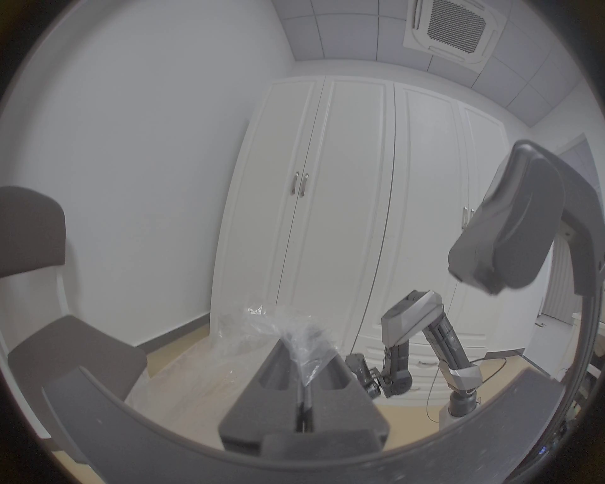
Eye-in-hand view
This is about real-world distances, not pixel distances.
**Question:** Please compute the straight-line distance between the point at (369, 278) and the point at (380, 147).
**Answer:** About 0.587 m

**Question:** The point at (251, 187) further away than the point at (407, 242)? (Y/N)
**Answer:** Y

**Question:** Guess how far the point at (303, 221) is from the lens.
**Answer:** About 0.715 m

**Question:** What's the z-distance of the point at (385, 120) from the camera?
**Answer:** About 0.622 m

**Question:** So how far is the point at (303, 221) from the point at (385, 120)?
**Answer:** About 0.645 m

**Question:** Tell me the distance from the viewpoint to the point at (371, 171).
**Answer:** About 0.644 m

